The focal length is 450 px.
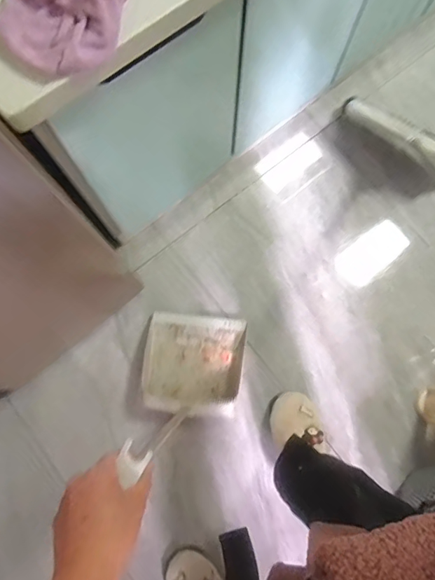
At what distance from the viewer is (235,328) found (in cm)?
128.3

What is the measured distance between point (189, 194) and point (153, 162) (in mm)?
146

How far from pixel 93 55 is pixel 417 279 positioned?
1126 millimetres

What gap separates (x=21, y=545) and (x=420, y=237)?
4.639ft

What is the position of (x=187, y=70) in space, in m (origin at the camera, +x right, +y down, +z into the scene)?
(-0.083, -0.604, 1.217)

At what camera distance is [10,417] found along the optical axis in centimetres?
127.7

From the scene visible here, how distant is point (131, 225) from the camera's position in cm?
134.1

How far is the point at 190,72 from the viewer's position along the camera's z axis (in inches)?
48.15

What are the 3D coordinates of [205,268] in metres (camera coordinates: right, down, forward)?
(-0.035, -0.065, 1.348)

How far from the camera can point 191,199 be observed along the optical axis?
4.508 feet

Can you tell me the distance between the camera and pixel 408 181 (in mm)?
1368

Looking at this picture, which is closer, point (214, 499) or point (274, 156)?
point (214, 499)

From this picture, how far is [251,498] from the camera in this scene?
126.3 cm

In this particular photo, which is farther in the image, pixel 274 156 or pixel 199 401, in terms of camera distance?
pixel 274 156

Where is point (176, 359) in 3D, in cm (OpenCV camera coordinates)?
(-11.4, 19.5, 128.3)

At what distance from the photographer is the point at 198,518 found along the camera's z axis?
4.182 ft

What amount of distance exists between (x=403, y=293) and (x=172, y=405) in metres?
0.749

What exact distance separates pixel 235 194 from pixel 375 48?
68.3cm

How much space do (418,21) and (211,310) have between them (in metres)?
1.143

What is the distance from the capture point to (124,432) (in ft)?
4.181
